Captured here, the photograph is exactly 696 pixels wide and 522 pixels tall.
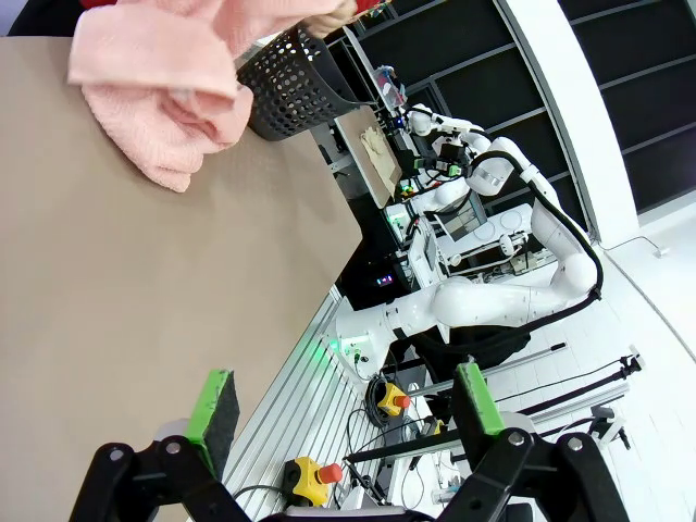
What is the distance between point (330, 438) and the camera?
35.08 inches

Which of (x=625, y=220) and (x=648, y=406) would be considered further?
(x=625, y=220)

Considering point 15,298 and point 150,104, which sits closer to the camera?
point 15,298

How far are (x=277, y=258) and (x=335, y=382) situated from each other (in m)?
0.447

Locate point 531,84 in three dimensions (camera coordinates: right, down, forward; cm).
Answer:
(213.3, -211.8, 389.6)

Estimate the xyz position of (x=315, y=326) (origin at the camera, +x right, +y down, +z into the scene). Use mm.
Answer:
(-82, 158, 1033)

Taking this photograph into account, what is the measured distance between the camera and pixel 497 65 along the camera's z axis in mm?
3918

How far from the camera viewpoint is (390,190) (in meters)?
2.318

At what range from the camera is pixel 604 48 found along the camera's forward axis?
10.866 ft

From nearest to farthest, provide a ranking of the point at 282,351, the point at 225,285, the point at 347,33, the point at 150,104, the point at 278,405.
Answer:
the point at 150,104
the point at 225,285
the point at 282,351
the point at 278,405
the point at 347,33

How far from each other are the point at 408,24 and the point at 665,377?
4403 millimetres

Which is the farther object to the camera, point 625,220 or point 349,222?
point 625,220

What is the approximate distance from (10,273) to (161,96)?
0.312m

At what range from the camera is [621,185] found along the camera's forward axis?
381.0 centimetres

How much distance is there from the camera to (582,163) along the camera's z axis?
12.701 feet

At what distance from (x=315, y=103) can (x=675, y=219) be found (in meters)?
4.854

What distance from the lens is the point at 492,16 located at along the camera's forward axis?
3.701 metres

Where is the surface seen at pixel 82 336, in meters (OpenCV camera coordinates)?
(-0.257, 0.067, 0.319)

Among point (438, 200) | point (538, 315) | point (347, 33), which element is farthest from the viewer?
point (347, 33)

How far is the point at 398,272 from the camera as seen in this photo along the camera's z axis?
2.754 m

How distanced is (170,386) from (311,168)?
748 mm

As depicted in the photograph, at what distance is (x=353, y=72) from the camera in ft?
13.169

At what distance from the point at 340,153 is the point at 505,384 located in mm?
2454
